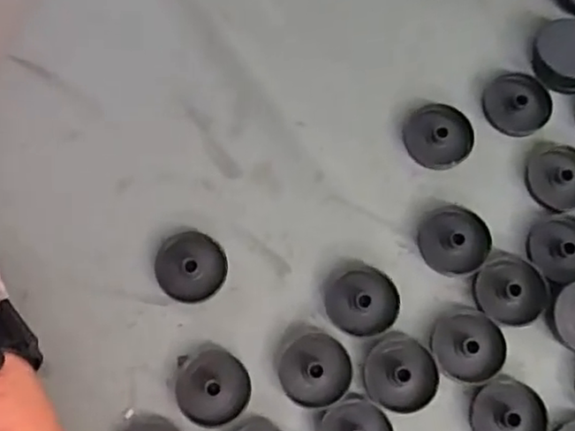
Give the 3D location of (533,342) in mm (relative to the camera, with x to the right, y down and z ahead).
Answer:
(114, 59, 296)

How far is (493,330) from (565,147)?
101 millimetres

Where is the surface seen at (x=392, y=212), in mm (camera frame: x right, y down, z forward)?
(51, -1, 310)

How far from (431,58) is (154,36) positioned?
145 mm

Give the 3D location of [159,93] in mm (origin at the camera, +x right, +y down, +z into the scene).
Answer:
(-65, -62, 318)

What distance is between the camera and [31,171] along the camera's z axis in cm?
30.7

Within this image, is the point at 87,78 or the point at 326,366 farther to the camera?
the point at 87,78

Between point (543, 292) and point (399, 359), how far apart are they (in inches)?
2.97

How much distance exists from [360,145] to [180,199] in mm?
94

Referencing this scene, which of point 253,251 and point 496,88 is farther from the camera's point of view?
point 496,88

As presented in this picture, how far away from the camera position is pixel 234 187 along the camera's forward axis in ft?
1.013

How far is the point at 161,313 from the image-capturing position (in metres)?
0.289

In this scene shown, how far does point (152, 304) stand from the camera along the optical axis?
0.950 ft

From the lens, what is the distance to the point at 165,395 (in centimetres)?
28.0

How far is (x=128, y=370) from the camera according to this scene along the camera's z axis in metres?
0.280

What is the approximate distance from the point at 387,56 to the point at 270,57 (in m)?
0.062

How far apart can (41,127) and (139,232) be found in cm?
7.5

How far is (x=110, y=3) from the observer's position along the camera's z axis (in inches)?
12.70

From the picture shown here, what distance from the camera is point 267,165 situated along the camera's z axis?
0.312 m

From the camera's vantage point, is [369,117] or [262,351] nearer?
[262,351]

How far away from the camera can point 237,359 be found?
28.2 centimetres
